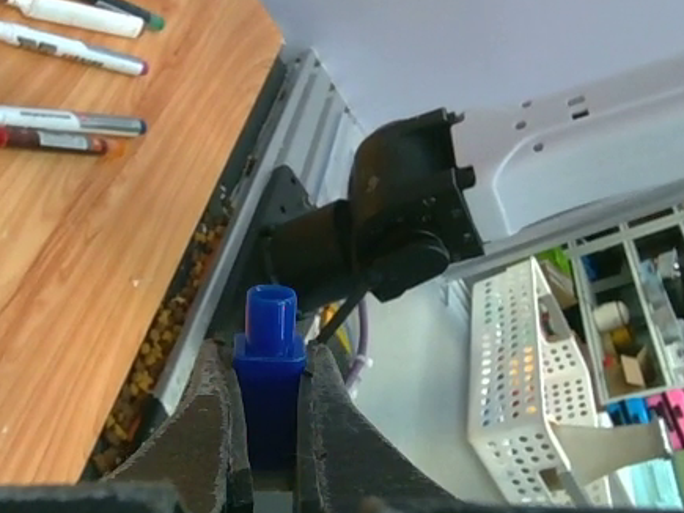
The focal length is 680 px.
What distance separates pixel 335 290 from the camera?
437 mm

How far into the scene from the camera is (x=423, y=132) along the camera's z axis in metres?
0.404

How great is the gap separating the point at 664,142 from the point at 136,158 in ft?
0.909

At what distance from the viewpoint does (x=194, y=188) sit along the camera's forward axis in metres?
0.419

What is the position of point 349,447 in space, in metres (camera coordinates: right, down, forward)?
(0.001, 0.025, 0.089)

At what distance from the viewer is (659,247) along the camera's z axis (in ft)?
15.733

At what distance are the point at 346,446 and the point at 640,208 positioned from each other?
1.115 feet

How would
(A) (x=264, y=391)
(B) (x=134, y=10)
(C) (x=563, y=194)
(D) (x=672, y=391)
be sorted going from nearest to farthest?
1. (A) (x=264, y=391)
2. (C) (x=563, y=194)
3. (B) (x=134, y=10)
4. (D) (x=672, y=391)

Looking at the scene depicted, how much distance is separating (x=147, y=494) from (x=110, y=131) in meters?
0.349

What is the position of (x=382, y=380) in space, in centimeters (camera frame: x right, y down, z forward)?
(3.3, 10.3, 56.8)

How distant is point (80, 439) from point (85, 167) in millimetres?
139

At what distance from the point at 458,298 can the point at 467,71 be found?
0.275 m

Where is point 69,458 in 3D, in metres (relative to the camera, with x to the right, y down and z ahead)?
(-0.113, 0.084, 0.270)

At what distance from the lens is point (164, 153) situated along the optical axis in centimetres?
40.4

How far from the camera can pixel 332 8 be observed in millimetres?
663

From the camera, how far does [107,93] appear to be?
1.232ft

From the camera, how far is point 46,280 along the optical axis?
0.292 metres

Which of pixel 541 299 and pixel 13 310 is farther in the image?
pixel 541 299

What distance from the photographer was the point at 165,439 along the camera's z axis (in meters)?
0.089

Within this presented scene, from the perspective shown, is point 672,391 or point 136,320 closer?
point 136,320

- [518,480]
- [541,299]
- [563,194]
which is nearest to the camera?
[563,194]

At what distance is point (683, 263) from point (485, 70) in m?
4.521

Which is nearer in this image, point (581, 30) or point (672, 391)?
point (581, 30)
